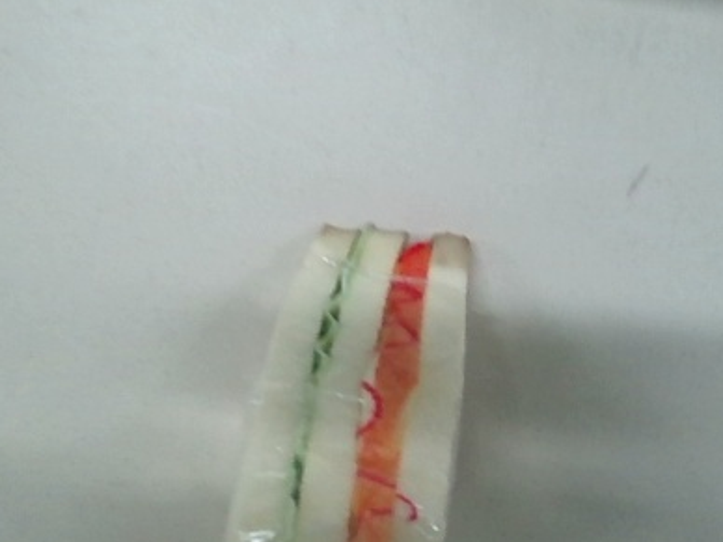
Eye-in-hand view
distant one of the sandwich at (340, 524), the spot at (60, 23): spot at (60, 23)
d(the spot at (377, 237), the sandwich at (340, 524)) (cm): 8.8
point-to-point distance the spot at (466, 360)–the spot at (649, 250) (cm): 6.3
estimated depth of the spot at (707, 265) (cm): 21.6
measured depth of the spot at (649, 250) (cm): 21.6
